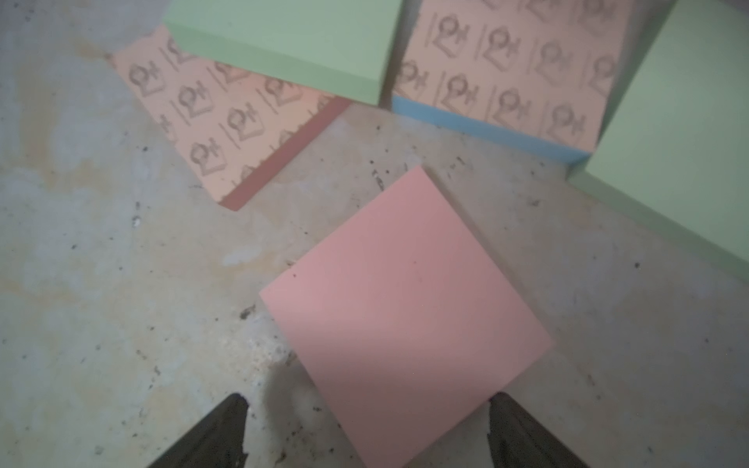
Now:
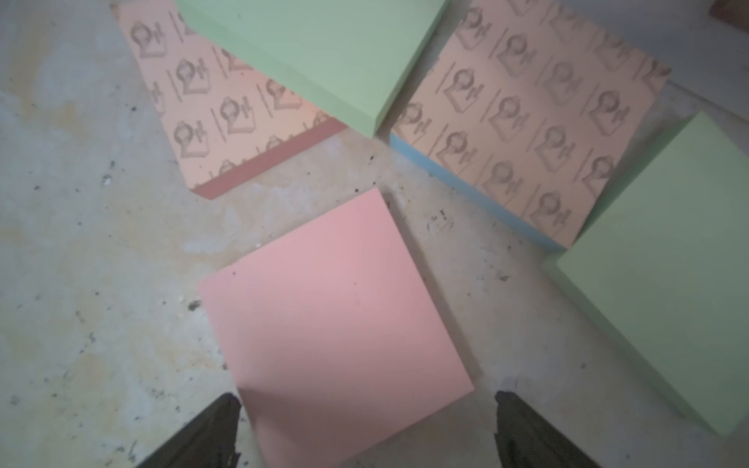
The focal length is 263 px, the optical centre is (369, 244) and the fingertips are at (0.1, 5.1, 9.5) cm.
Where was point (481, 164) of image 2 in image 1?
[487, 98]
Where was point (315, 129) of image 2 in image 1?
[321, 113]
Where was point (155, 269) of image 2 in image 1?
[200, 290]
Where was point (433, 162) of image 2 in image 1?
[440, 110]
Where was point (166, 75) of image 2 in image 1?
[170, 106]
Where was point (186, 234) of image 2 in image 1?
[221, 250]
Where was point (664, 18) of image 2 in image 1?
out of view
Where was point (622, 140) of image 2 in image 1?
[616, 36]
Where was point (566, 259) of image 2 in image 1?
[594, 164]
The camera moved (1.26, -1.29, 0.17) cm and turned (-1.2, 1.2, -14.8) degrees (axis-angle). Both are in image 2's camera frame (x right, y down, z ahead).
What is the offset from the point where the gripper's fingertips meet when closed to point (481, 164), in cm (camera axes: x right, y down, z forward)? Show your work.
Same point in image 1: (487, 98)
Lens distortion: small, but non-square pixels can throw off triangulation
Depth ≈ 9.9 cm
Right of the camera ≈ 4.2 cm
Down from the camera ≈ -2.8 cm
From the fingertips = (right, down, depth) − fingertips = (4.2, -2.8, 9.9) − (0.1, 5.1, 9.5) = (4.1, -7.9, 0.4) cm
Is that point where the fingertips would close? no
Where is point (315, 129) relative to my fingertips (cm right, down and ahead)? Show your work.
Same point in image 1: (321, 113)
Lens distortion: small, but non-square pixels can throw off triangulation
Depth ≈ 10.4 cm
Right of the camera ≈ -2.1 cm
Down from the camera ≈ -4.2 cm
From the fingertips = (right, down, depth) − fingertips = (-2.1, -4.2, 10.4) − (0.1, 5.1, 9.5) = (-2.2, -9.3, 0.9) cm
Is that point where the fingertips would close? no
